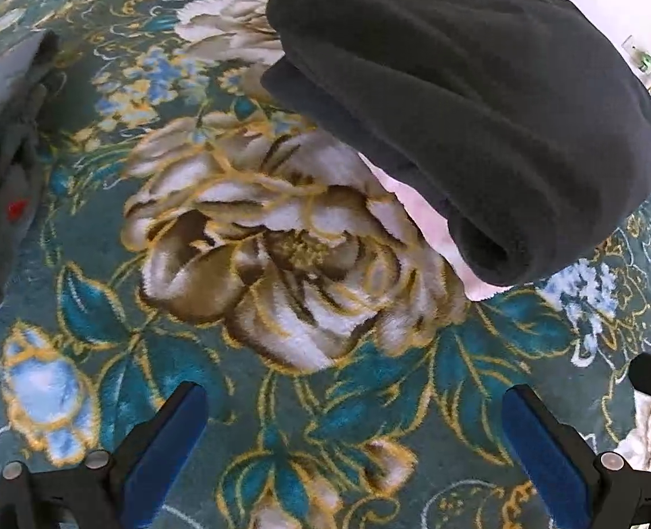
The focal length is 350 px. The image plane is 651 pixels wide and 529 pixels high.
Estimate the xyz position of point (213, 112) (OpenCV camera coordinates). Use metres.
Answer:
(-0.082, -0.110, 0.231)

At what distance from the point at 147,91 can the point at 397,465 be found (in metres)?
0.310

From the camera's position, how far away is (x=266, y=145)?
0.228 meters

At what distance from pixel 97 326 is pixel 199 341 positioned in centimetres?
6.2

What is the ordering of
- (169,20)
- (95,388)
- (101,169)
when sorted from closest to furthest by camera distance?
(95,388), (101,169), (169,20)

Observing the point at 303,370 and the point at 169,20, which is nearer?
the point at 303,370

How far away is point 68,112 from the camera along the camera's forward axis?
209 millimetres

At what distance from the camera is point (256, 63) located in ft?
0.844

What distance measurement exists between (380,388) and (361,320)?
3.9cm

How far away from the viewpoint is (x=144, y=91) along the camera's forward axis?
0.228 m

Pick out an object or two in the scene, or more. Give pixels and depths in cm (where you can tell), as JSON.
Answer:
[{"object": "folded dark grey fleece garment", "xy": [466, 107]}, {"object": "teal floral blanket", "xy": [288, 279], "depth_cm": 19.6}]

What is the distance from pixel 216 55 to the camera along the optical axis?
25.4 cm

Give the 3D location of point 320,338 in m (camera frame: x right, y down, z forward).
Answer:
(-0.003, 0.040, 0.188)

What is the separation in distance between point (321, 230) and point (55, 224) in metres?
0.178

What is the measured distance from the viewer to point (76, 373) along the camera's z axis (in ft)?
0.499

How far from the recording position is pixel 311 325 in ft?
0.620

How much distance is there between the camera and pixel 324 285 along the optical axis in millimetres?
199

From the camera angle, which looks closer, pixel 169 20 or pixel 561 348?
pixel 561 348
